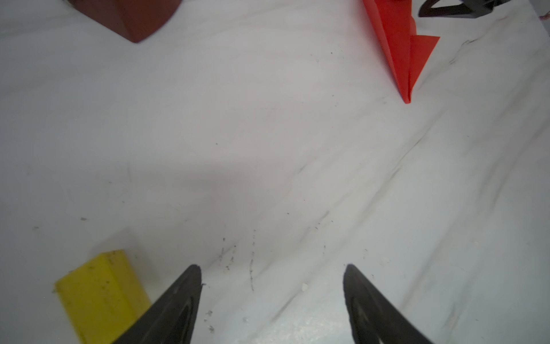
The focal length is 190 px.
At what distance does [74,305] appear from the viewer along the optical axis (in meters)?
0.12

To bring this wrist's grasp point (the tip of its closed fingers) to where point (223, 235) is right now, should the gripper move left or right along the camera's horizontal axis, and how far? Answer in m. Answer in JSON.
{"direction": "left", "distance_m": 0.044}

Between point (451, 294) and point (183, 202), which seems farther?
point (451, 294)

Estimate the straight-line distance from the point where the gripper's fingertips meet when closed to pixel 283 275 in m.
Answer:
0.10

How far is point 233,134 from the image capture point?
0.674 feet

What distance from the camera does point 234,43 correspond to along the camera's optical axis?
238 mm

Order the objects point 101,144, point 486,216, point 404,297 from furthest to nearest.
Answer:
point 486,216 > point 404,297 > point 101,144

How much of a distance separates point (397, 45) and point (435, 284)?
11.64 inches

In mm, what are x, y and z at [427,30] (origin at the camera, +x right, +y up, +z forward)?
(273, 226, 338)

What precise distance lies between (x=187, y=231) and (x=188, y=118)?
10.6 cm

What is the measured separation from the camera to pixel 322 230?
200 mm

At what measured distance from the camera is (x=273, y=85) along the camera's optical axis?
234 mm

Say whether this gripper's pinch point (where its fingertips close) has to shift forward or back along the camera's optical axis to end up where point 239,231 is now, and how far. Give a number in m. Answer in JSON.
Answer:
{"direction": "forward", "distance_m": 0.088}

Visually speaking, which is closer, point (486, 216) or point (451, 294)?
point (451, 294)

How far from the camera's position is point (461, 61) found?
33.6 centimetres

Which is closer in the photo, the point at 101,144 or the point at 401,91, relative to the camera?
the point at 101,144

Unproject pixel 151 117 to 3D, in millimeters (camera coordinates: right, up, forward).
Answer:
(-120, 47, 192)

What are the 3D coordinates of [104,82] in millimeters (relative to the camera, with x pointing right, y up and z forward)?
(-167, 79, 191)

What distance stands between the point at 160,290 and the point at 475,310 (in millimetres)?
327

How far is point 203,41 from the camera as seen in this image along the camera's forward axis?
0.752 feet

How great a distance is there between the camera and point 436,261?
0.720 feet

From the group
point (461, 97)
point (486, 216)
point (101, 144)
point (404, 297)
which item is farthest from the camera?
point (461, 97)

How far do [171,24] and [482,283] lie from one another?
1.519ft

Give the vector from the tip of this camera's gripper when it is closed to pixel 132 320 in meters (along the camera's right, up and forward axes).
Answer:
(-0.091, -0.043, 0.032)

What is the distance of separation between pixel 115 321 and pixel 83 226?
80 millimetres

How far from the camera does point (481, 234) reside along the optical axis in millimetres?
244

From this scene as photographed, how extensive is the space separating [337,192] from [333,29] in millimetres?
228
